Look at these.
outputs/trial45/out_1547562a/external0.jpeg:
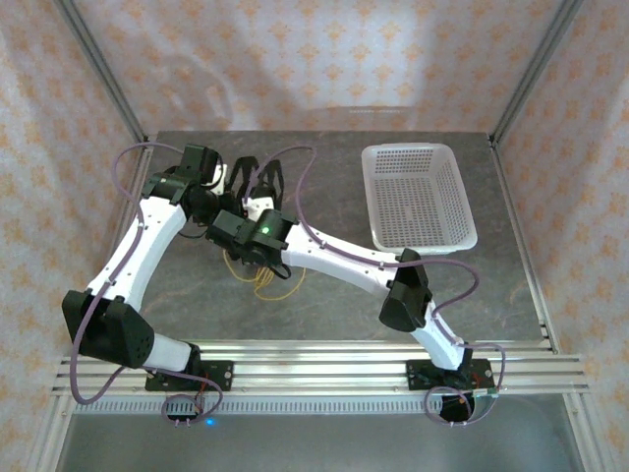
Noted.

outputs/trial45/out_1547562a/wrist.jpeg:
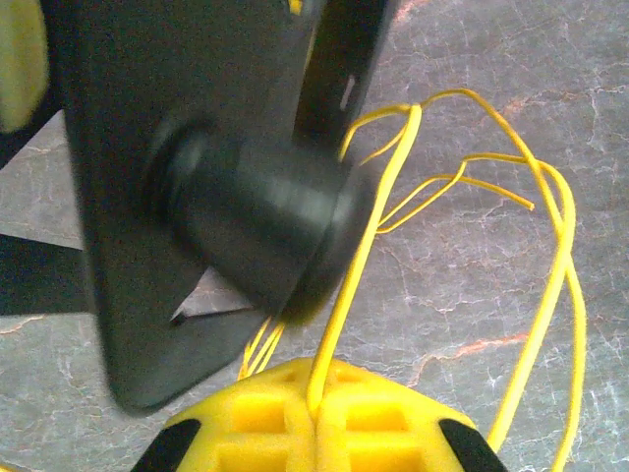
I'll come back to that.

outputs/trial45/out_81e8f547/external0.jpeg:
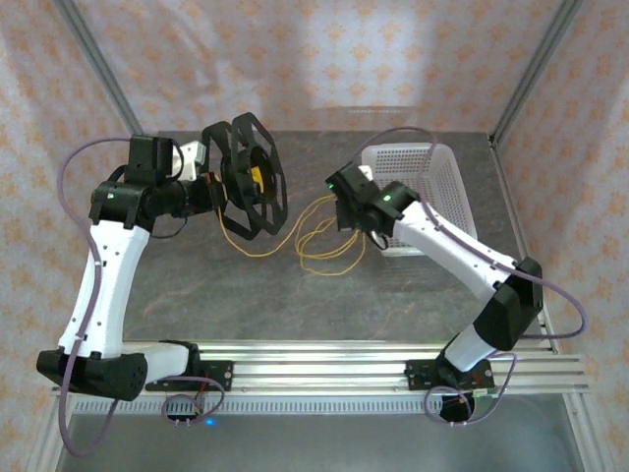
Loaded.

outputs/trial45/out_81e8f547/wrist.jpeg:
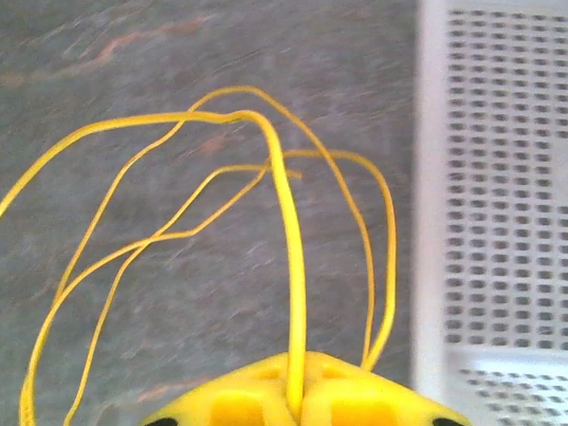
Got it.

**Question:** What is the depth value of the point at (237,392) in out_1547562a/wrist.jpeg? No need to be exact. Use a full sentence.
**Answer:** The point at (237,392) in out_1547562a/wrist.jpeg lies at roughly 73 mm from the camera.

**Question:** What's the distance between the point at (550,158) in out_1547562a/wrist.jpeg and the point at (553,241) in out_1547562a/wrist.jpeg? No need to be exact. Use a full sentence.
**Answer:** As the crow flies, the point at (550,158) in out_1547562a/wrist.jpeg to the point at (553,241) in out_1547562a/wrist.jpeg is 62 mm.

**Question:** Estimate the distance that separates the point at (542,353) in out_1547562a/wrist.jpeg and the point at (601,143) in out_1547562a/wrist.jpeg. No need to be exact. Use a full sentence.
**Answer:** The distance separating the point at (542,353) in out_1547562a/wrist.jpeg and the point at (601,143) in out_1547562a/wrist.jpeg is roughly 160 mm.

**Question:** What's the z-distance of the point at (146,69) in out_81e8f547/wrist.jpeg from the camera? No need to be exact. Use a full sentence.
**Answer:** By my estimate, the point at (146,69) in out_81e8f547/wrist.jpeg is 324 mm from the camera.

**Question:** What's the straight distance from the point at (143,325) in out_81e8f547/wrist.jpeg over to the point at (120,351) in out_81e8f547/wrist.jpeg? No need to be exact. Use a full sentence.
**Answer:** The direct distance between the point at (143,325) in out_81e8f547/wrist.jpeg and the point at (120,351) in out_81e8f547/wrist.jpeg works out to 23 mm.

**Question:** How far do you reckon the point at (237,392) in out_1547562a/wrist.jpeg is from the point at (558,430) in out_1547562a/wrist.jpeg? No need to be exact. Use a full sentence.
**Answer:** The distance of the point at (237,392) in out_1547562a/wrist.jpeg from the point at (558,430) in out_1547562a/wrist.jpeg is about 272 mm.

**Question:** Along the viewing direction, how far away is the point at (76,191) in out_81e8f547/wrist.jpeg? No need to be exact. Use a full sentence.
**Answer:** Along the camera's viewing axis, the point at (76,191) in out_81e8f547/wrist.jpeg is 310 mm out.

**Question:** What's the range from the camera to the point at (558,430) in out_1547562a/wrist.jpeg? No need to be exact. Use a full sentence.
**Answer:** The photo places the point at (558,430) in out_1547562a/wrist.jpeg at a depth of 254 mm.

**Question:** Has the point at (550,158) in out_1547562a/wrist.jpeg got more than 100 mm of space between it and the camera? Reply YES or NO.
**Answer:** YES

